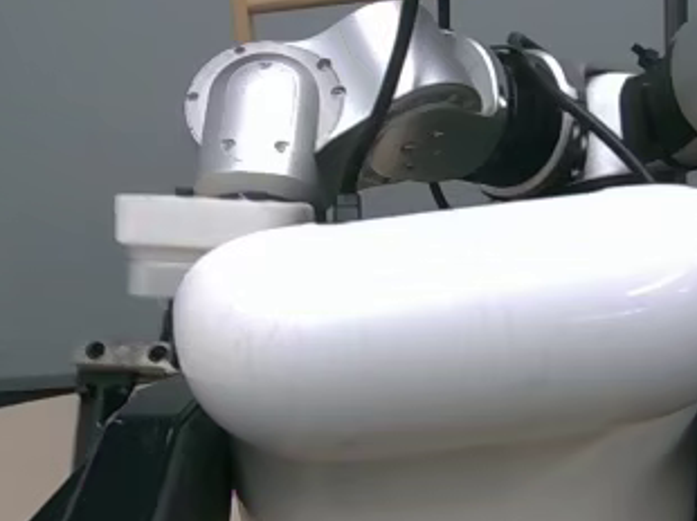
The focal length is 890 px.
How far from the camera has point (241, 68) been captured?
35.7 cm

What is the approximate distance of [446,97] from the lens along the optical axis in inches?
14.34

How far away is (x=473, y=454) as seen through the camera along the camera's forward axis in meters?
0.085

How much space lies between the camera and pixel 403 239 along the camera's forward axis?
0.264 ft

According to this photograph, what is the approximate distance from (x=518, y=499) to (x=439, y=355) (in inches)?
0.86

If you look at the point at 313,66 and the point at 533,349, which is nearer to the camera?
the point at 533,349

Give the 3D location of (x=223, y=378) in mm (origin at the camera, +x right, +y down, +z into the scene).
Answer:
(-11, 10, 76)

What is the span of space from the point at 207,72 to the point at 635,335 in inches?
12.45

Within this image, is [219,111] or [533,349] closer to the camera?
[533,349]

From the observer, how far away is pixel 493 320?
0.074m

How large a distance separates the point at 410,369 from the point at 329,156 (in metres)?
0.284

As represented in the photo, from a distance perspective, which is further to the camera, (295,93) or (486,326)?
(295,93)

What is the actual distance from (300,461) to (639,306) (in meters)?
0.036

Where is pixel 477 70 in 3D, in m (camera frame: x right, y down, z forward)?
(0.055, -0.079, 0.380)

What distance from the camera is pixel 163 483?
0.072 m

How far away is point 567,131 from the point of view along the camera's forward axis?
16.29 inches

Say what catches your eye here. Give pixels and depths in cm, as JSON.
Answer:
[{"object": "case", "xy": [464, 391], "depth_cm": 7.5}]

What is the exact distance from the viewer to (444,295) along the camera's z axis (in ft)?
0.246
